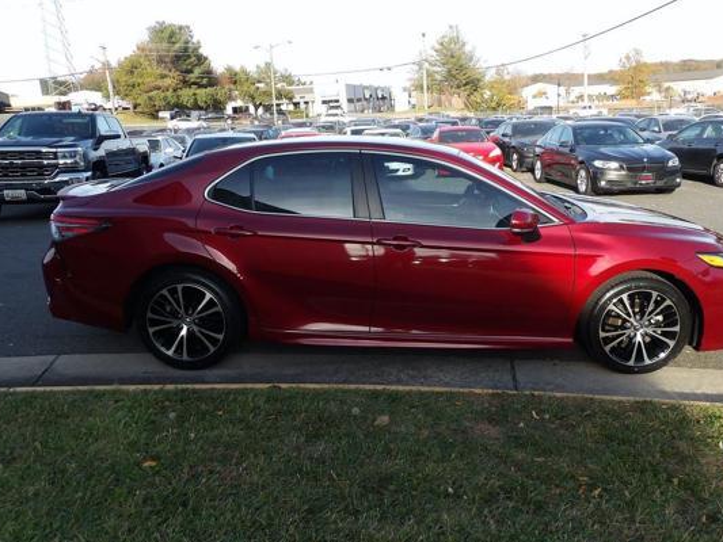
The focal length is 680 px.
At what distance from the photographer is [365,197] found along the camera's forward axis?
460 centimetres

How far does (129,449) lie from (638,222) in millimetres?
3571

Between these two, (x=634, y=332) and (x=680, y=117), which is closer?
(x=634, y=332)

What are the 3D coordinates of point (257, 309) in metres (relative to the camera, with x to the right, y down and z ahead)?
(-0.72, 0.27, 4.73)

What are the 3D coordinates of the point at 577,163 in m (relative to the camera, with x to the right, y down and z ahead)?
(4.70, -2.35, 14.52)

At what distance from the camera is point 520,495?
3.10 meters

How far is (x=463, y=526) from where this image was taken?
2.87m

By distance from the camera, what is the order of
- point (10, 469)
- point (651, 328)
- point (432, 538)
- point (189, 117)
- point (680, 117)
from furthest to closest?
point (189, 117)
point (680, 117)
point (651, 328)
point (10, 469)
point (432, 538)

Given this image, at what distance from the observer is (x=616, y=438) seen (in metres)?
3.55

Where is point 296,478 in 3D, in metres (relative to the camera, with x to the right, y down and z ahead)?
(-0.31, 1.00, 3.27)

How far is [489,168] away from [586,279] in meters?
1.04

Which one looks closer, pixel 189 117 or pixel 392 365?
pixel 392 365

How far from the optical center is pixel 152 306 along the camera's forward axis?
4862 mm

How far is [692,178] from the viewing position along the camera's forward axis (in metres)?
17.2

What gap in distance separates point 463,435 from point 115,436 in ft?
6.16

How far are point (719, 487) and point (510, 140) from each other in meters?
19.1

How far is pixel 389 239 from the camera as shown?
176 inches

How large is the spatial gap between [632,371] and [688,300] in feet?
2.07

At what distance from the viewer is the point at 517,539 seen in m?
2.78

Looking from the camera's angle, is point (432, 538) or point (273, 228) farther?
point (273, 228)

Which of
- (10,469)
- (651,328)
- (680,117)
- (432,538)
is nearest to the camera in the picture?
(432,538)

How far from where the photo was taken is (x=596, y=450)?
344 centimetres

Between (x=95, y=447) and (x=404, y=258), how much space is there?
7.02 ft
